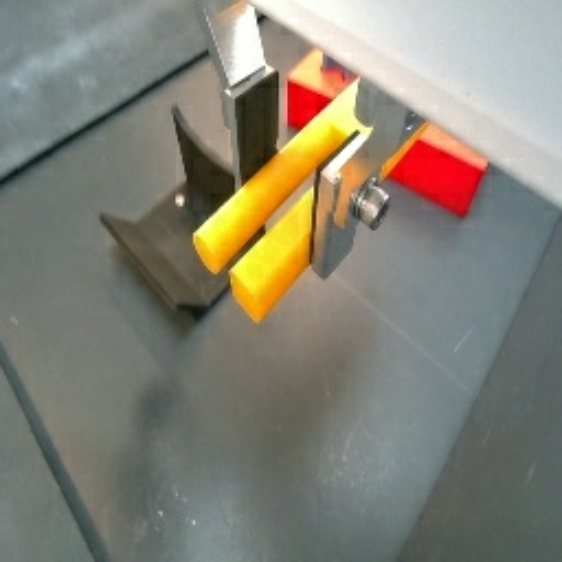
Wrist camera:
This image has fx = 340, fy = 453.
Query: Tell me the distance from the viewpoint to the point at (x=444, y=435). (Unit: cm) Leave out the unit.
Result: 25.6
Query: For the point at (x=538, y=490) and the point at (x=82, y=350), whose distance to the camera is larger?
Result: point at (x=82, y=350)
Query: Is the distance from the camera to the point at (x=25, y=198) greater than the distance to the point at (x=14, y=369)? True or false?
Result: true
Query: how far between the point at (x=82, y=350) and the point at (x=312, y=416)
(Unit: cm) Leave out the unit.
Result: 20.5
